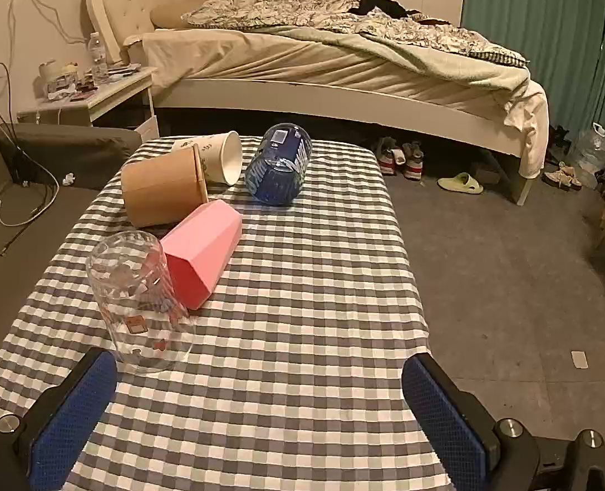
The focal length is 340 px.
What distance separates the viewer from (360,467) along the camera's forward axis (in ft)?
0.659

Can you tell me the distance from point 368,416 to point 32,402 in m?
0.271

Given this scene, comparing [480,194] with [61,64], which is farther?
[480,194]

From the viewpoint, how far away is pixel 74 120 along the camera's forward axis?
901 millimetres

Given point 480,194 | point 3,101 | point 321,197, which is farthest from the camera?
point 480,194

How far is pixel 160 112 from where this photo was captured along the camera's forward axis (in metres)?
1.555

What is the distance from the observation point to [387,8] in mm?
1588

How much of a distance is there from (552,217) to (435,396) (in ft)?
6.344

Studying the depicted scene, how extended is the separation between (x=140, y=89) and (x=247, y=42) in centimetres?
48.5

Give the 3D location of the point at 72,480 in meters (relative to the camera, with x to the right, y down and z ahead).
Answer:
(-0.156, 0.168, 0.158)

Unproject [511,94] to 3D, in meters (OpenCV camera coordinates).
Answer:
(0.906, -0.633, 1.159)

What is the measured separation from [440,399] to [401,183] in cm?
152.9

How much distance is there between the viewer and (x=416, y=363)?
0.102m

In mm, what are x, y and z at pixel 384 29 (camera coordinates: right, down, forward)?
(382, -928, 1241)

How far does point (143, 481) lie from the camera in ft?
0.569

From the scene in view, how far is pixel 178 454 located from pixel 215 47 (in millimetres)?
1483

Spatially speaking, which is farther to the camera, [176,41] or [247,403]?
[176,41]

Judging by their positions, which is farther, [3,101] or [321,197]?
[3,101]

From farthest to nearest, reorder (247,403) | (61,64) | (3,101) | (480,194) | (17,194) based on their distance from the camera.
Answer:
(480,194) > (61,64) > (3,101) > (17,194) > (247,403)

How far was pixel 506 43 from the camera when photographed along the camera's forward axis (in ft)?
7.347

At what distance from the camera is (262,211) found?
0.411 meters

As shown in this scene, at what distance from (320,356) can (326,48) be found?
4.266 feet

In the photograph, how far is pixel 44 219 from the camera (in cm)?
67.1
